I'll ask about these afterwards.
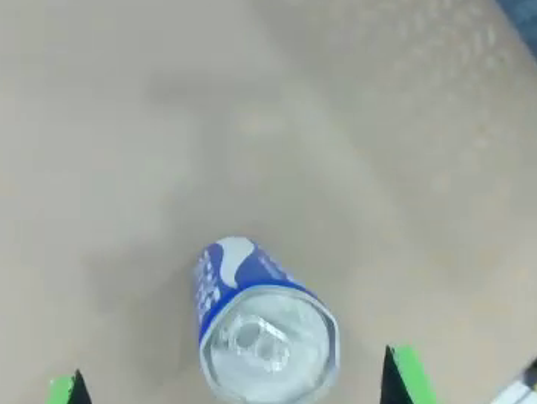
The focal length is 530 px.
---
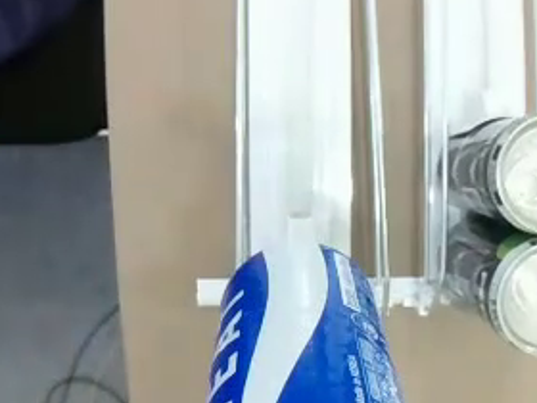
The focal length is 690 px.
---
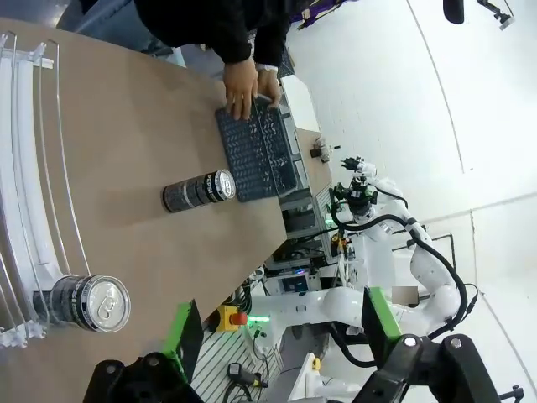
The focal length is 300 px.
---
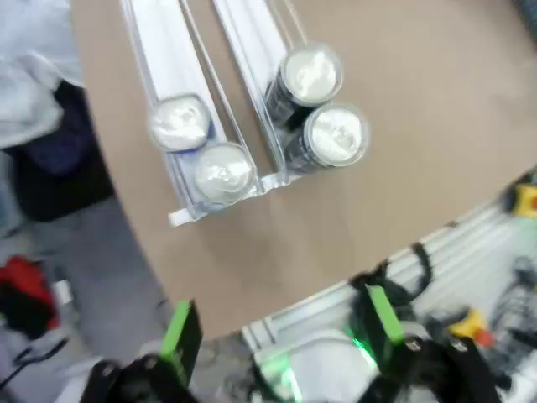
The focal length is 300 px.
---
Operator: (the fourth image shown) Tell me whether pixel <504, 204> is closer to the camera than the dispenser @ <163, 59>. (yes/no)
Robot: No.
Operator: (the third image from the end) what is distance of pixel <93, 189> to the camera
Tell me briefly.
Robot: Measured from the camera, pixel <93, 189> is 138.9 centimeters away.
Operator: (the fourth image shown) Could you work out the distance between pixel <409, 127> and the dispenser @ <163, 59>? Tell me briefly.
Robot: From pixel <409, 127> to the dispenser @ <163, 59> it is 36.1 centimeters.
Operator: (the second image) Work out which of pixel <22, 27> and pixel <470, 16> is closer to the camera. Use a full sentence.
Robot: Of pixel <22, 27> and pixel <470, 16>, the camera is closer to pixel <470, 16>.
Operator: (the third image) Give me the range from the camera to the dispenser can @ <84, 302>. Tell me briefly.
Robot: The dispenser can @ <84, 302> is at a depth of 22.9 centimeters.
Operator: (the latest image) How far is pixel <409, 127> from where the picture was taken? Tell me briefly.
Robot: Pixel <409, 127> sits 40.7 centimeters from the camera.
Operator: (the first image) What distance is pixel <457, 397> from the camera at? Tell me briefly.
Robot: Judging by eye, pixel <457, 397> is 34.8 centimeters from the camera.
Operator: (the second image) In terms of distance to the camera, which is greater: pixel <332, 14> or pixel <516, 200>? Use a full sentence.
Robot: Looking at pixel <332, 14> and pixel <516, 200>, the one further back is pixel <332, 14>.
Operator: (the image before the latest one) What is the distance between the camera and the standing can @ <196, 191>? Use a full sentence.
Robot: The camera is separated from the standing can @ <196, 191> by 53.8 centimeters.
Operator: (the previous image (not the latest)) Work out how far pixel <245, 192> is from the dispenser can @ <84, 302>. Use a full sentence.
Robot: Measured in 3D, the distance from pixel <245, 192> to the dispenser can @ <84, 302> is 64.9 centimeters.
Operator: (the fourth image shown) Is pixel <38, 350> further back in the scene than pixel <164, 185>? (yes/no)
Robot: Yes.
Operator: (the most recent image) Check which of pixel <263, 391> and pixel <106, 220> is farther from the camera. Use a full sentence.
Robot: From the camera's viewpoint, the farther of pixel <263, 391> and pixel <106, 220> is pixel <106, 220>.
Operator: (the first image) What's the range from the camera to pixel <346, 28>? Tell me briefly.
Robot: Pixel <346, 28> appears at a camera distance of 31.8 centimeters.
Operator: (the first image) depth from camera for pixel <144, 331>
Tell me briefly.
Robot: Pixel <144, 331> appears at a camera distance of 31.2 centimeters.
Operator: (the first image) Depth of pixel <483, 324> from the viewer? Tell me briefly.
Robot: Pixel <483, 324> has a depth from the camera of 34.7 centimeters.
